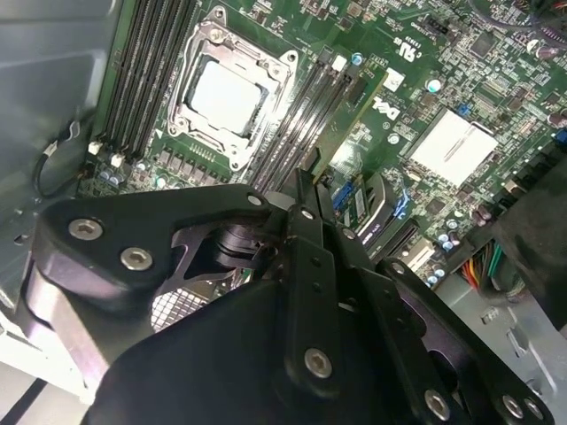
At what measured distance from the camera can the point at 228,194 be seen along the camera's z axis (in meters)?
0.110

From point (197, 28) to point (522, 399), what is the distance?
254 mm

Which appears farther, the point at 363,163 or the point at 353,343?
the point at 363,163

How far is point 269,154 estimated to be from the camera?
276 millimetres

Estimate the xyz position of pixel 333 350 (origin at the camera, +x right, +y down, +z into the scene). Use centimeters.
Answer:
(1.0, 2.7, 6.8)

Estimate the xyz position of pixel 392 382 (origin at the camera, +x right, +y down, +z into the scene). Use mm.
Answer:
(22, 34, 69)

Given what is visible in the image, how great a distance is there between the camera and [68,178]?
0.296 meters

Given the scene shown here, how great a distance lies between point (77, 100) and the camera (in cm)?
25.9

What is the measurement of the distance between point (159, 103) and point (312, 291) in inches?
9.27

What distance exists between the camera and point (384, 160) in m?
0.267

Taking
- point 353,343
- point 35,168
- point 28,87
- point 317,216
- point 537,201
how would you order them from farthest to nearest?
point 35,168
point 537,201
point 28,87
point 317,216
point 353,343

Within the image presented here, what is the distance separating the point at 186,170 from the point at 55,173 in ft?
0.332

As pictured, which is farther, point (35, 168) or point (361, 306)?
point (35, 168)

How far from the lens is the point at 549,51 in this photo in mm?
215

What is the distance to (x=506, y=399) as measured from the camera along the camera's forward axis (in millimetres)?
80

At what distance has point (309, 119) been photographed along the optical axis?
0.847 feet

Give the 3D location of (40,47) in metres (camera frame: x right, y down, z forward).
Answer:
(-0.136, -0.092, 0.194)

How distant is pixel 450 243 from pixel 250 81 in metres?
0.203

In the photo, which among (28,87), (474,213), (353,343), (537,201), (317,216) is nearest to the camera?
(353,343)

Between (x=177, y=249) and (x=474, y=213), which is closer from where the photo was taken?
(x=177, y=249)

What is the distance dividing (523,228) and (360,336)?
0.197m

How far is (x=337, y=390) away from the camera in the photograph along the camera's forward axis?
0.061 m

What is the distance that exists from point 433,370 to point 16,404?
1672mm
